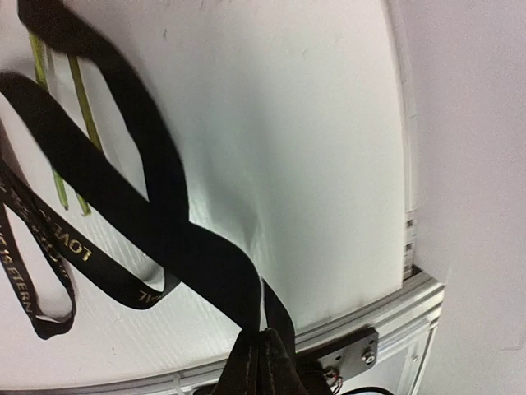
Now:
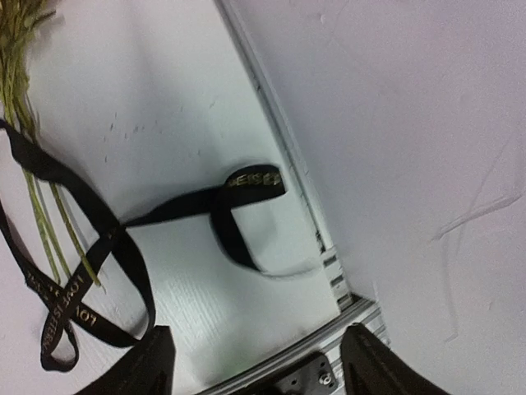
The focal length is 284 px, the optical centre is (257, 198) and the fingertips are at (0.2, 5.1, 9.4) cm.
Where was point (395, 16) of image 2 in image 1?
out of view
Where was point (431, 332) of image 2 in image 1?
[492, 331]
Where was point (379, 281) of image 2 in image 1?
[456, 263]
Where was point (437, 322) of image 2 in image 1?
[503, 328]
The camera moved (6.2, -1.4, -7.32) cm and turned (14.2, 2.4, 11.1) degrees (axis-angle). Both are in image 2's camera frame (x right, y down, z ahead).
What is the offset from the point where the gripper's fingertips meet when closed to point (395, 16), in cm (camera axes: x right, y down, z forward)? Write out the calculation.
Same point in image 1: out of view, so can't triangulate
Depth ≈ 14.3 cm
Right of the camera ≈ 9.0 cm
Down from the camera ≈ -11.8 cm
From the fingertips = (right, down, depth) − fingertips = (9.0, -11.8, 14.3) − (0.2, 5.1, 9.4) = (8.8, -16.9, 4.9) cm
Would closing now pinch that exact spot? no
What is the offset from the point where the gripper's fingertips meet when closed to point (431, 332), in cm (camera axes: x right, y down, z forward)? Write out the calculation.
Same point in image 1: (492, 331)
Lens distortion: too large to triangulate
Depth ≈ 23.2 cm
Right of the camera ≈ 18.0 cm
Down from the camera ≈ 13.8 cm
From the fingertips = (right, down, depth) − fingertips = (18.0, 13.8, 23.2) − (0.2, 5.1, 9.4) = (17.8, 8.7, 13.8) cm
Would closing now pinch that exact spot? no
